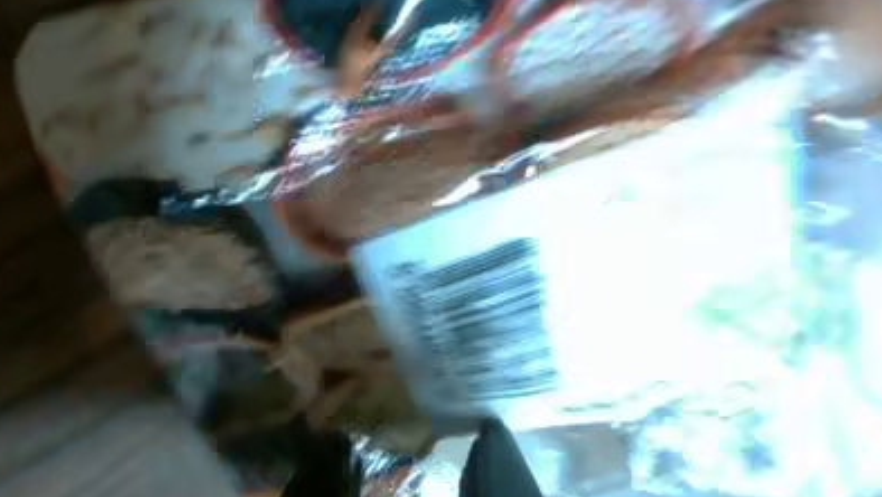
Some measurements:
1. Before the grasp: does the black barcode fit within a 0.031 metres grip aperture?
yep
